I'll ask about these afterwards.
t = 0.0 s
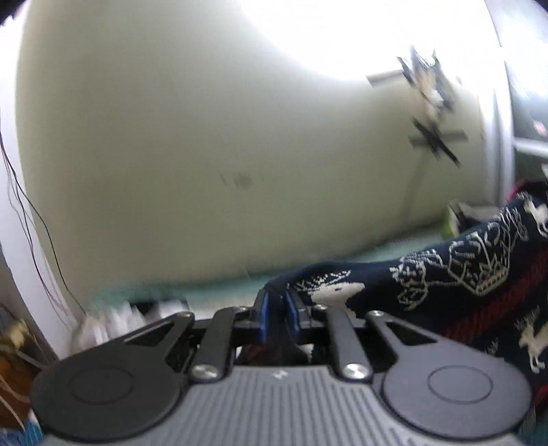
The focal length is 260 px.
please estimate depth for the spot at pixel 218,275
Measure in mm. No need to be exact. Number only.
586
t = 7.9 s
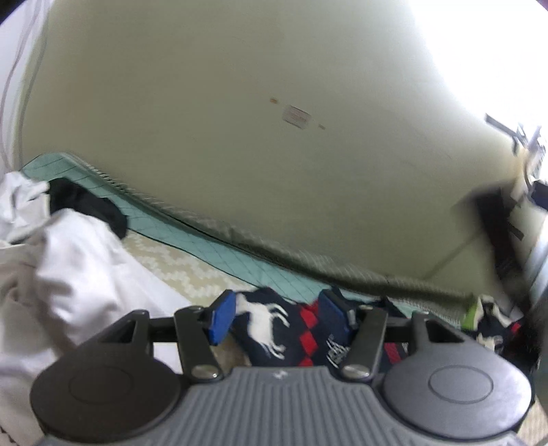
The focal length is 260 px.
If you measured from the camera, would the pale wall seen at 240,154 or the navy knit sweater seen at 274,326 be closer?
navy knit sweater
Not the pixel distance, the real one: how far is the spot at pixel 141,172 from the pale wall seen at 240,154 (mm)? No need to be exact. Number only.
163
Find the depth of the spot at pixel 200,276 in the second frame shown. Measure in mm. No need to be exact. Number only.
315
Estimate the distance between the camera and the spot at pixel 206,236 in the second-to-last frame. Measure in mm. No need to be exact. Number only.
554
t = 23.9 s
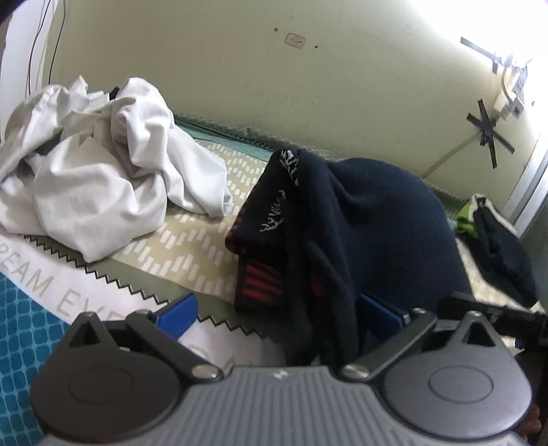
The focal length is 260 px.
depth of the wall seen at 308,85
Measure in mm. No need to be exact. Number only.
418
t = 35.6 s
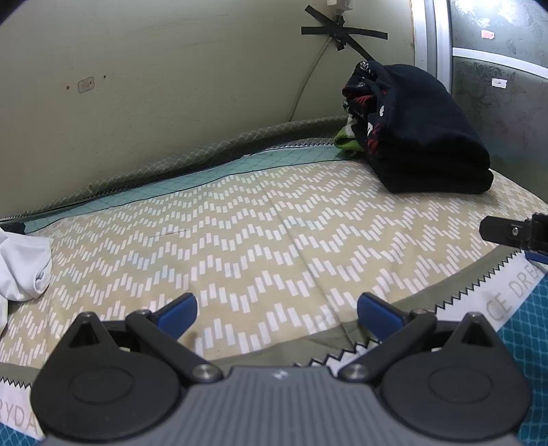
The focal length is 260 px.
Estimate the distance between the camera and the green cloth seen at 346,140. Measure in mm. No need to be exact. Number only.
393
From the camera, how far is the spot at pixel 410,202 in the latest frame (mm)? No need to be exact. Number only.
269
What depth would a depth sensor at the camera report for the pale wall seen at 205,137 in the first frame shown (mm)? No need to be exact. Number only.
487
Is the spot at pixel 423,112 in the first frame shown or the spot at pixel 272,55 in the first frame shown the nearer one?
spot at pixel 272,55 in the first frame shown
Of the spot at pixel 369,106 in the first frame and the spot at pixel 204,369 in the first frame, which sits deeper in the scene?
spot at pixel 369,106 in the first frame
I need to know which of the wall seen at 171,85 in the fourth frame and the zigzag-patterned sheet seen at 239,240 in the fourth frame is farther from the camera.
wall
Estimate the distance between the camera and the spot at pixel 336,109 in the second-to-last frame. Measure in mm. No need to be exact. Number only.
446
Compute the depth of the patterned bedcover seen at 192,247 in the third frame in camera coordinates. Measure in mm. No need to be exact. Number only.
195
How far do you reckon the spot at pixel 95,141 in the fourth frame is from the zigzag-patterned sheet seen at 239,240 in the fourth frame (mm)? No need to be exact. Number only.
373
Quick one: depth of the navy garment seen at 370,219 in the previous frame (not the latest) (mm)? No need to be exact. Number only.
162
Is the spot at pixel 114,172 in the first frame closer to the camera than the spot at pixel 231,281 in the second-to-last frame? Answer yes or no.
No.
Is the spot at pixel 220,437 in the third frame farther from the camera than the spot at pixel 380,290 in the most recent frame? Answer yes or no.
No.
